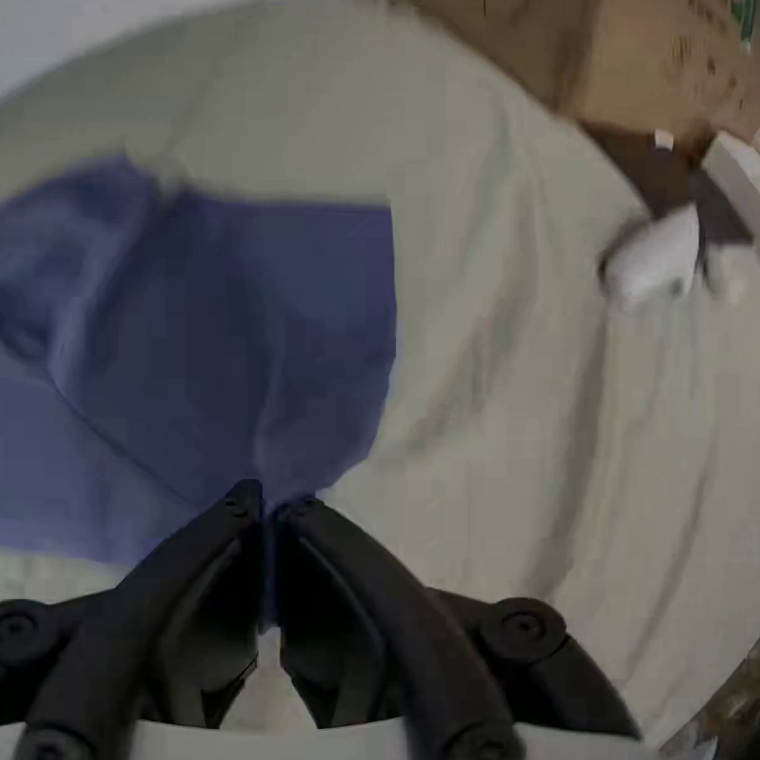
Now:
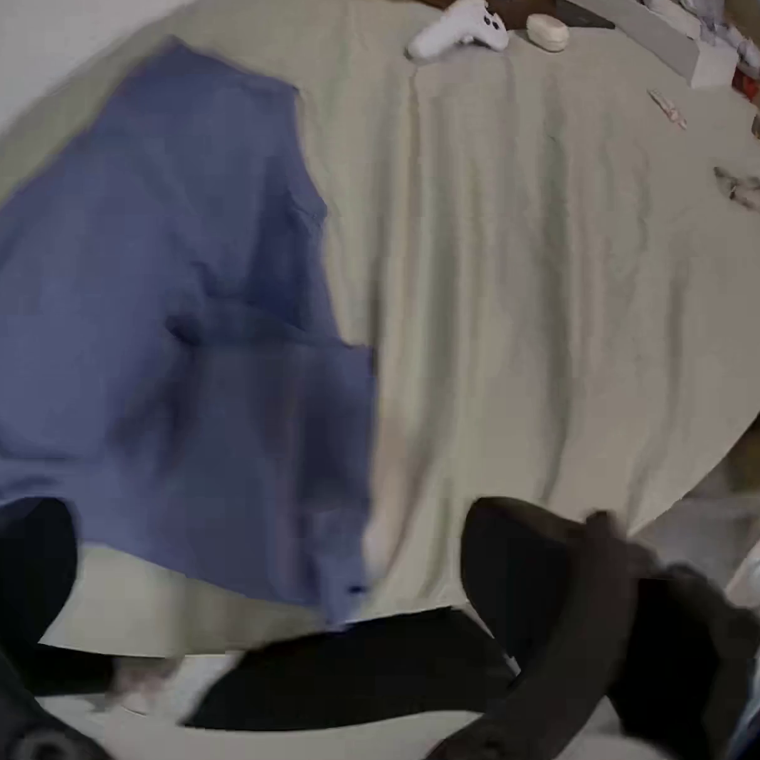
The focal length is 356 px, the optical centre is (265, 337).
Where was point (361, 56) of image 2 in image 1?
[551, 250]
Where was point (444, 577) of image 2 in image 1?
out of view
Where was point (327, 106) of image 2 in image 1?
[497, 390]
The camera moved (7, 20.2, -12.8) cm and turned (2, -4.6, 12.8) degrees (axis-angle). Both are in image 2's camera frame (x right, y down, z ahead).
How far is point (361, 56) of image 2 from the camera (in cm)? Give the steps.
Same point in image 1: (551, 250)
Lens distortion: too large to triangulate
Depth by eye ≈ 28.0 cm
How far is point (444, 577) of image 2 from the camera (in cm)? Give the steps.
Same point in image 1: out of view, so can't triangulate
Depth by eye ≈ 13.0 cm
